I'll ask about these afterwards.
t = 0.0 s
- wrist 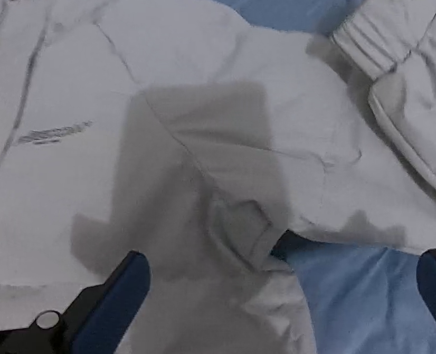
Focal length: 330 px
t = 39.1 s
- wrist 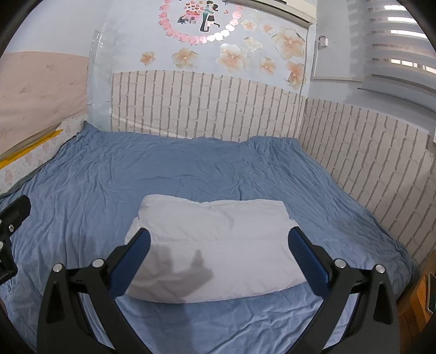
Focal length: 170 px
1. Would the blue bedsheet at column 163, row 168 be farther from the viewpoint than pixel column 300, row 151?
No
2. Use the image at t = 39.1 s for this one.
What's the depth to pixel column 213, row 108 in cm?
That's 130.3 cm.
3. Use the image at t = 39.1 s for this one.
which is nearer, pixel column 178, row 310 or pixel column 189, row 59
Pixel column 178, row 310 is the nearer one.
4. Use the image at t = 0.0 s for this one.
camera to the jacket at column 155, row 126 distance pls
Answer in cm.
22.3 cm, roughly.
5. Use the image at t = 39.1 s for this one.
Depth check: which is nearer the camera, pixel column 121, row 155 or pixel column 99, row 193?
Going with pixel column 99, row 193.
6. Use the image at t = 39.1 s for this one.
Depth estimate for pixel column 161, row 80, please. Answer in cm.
It's roughly 112.1 cm from the lens.
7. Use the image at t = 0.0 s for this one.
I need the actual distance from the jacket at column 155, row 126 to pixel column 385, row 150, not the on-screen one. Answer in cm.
Roughly 15.5 cm.
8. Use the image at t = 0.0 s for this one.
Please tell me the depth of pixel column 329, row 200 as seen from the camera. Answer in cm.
Somewhere near 16.8 cm.
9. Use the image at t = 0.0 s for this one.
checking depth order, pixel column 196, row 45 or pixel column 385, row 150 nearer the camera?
It looks like pixel column 385, row 150 is nearer.
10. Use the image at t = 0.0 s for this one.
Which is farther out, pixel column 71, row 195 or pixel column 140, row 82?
Pixel column 140, row 82 lies farther out.
